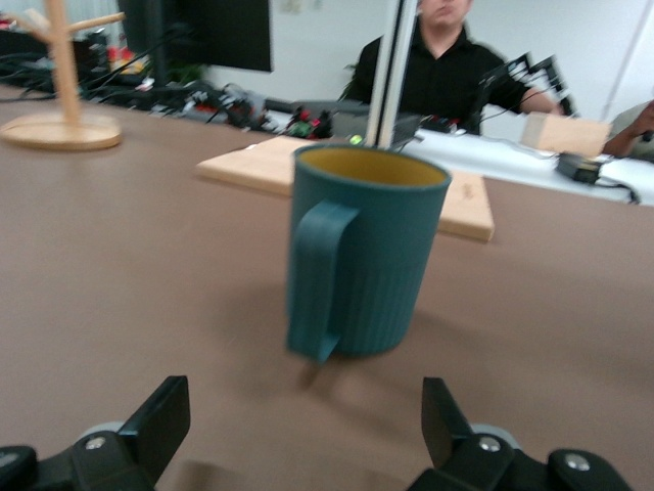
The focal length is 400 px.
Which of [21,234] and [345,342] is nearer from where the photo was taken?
[345,342]

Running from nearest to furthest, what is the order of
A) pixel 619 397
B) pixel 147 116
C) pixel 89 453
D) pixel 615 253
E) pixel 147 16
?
pixel 89 453 → pixel 619 397 → pixel 615 253 → pixel 147 116 → pixel 147 16

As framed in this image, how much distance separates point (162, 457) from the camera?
0.416 feet

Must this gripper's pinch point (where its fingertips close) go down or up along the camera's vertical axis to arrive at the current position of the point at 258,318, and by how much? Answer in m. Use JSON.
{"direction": "up", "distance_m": 0.022}

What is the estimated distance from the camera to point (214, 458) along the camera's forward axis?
0.493ft

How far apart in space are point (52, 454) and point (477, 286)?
0.892 feet

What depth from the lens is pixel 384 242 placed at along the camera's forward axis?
7.10 inches

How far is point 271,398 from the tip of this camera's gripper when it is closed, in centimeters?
2.4

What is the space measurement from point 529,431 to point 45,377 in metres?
0.22

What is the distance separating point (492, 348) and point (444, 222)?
0.600 ft

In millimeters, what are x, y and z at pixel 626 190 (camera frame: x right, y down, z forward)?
(547, -109, 724)

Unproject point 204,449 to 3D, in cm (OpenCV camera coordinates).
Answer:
(-4.9, 7.8, 15.3)

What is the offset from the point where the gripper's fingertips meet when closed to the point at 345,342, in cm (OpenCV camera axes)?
(1.9, -1.4, 4.3)

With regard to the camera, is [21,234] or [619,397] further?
[21,234]

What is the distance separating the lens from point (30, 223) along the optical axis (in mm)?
305

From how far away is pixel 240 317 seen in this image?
0.23 m

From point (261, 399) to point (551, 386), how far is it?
0.506 feet

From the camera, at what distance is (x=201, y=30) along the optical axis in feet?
3.23

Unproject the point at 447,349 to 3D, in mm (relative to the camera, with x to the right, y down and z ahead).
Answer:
(68, 58, 230)

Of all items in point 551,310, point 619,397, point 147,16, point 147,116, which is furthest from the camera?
point 147,16

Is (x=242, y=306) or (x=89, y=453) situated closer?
(x=89, y=453)

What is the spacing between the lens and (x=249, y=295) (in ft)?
0.83

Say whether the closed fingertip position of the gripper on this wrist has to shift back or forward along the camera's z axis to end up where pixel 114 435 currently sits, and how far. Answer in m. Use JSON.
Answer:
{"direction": "back", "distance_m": 0.056}

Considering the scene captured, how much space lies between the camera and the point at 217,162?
1.521 feet

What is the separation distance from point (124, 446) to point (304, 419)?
0.09 m

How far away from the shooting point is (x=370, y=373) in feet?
0.67

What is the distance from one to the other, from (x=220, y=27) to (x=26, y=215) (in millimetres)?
838
